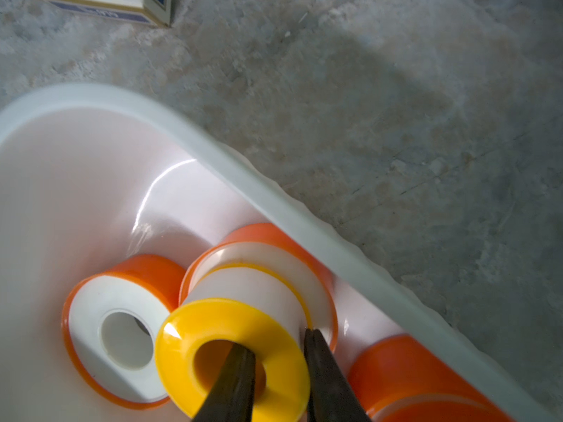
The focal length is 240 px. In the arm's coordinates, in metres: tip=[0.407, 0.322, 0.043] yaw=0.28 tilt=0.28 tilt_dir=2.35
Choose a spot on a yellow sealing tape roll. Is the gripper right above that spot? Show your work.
Yellow sealing tape roll: at (212, 319)
Spot straight below the gripper: (275, 343)
Gap right in the image ≈ -0.015 m
Gap up in the image ≈ 0.025 m
Image right, in the arm's axes = (cos(yaw), sin(yaw)) = (cos(0.28), sin(0.28)) = (0.961, 0.276)
Image up, in the arm's axes = (-sin(yaw), cos(yaw)) = (-0.276, 0.961)
Move = gap right · image right + gap up · image up = -0.015 · (0.961, 0.276) + 0.025 · (-0.276, 0.961) = (-0.021, 0.020) m
Goal = tip + move = (0.407, 0.322) + (-0.021, 0.020) = (0.386, 0.342) m
Length of the move = √((-0.021)² + 0.020²) = 0.029 m
Lined up (within 0.02 m)? 0.029 ≥ 0.02, so no
